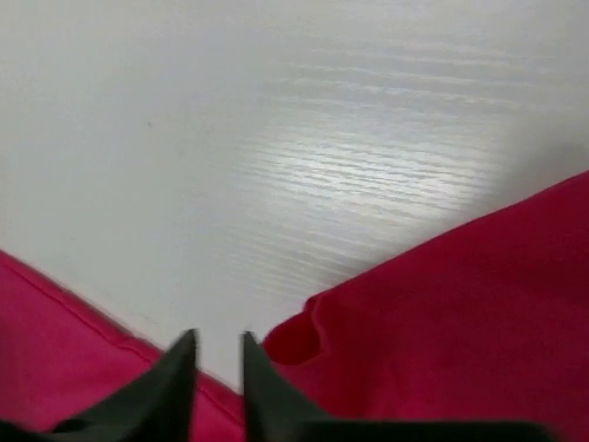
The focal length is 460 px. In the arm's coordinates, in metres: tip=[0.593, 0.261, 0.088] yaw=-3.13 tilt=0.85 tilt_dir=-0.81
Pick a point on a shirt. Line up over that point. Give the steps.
Shirt: pixel (462, 295)
Spot straight below the gripper: (314, 291)
Error right in the picture: about 0.058 m
Error up in the picture: about 0.010 m
Picture right, in the arm's axes = (cos(yaw), sin(yaw)) = (cos(-3.13), sin(-3.13)) = (-1.000, -0.012)
Picture up, in the arm's axes = (-sin(yaw), cos(yaw)) = (0.012, -1.000)
Move = error right * picture right + error up * picture up = 0.058 * (-1.000, -0.012) + 0.010 * (0.012, -1.000) = (-0.058, -0.011) m
New position = tip + move = (0.593, 0.261) + (-0.058, -0.011) = (0.535, 0.250) m
Distance to move = sqrt((-0.058)^2 + (-0.011)^2) = 0.059 m
Lined up before the move (within 0.02 m)? 0.059 >= 0.02, so no
